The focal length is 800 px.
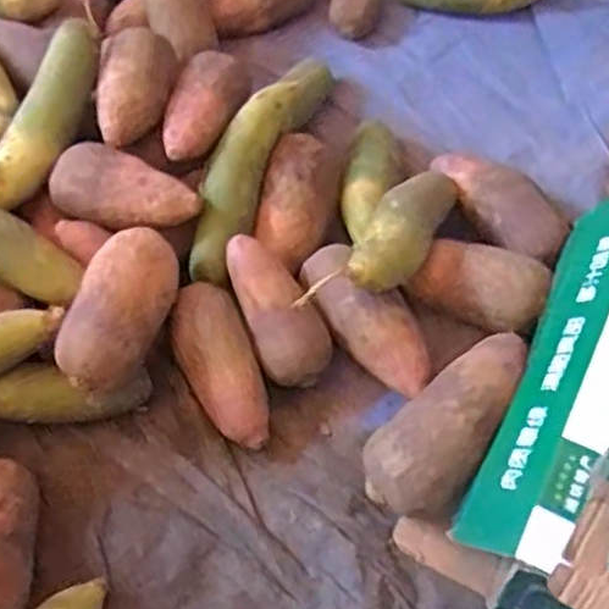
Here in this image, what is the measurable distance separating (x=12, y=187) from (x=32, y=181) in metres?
0.020

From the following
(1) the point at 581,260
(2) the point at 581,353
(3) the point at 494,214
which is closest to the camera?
(2) the point at 581,353

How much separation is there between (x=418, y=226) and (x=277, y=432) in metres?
0.229

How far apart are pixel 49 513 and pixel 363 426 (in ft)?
0.949

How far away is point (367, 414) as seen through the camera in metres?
0.751

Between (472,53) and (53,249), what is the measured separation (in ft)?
1.816

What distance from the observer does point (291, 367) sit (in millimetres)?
727

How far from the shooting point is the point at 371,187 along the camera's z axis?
0.798 m

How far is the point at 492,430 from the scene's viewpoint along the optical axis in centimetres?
66.7

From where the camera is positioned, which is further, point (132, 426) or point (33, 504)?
point (132, 426)

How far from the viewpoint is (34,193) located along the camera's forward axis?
79.7 centimetres

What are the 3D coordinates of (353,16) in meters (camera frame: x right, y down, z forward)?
(0.059, -0.347, 0.956)

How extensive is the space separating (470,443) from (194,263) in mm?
308

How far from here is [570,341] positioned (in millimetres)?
658

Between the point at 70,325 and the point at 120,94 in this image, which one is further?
the point at 120,94

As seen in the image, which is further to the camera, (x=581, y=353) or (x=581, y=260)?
(x=581, y=260)

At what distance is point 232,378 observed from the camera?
27.82 inches

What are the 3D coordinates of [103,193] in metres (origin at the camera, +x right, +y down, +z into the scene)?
(-0.191, -0.105, 0.753)

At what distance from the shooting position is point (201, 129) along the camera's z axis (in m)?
0.781

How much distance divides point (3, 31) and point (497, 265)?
57.0 centimetres

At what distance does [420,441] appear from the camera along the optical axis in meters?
0.664

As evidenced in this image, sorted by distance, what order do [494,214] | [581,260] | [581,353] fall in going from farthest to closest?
[494,214], [581,260], [581,353]

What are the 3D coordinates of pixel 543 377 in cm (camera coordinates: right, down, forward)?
(19.5, 6.0, 65.8)
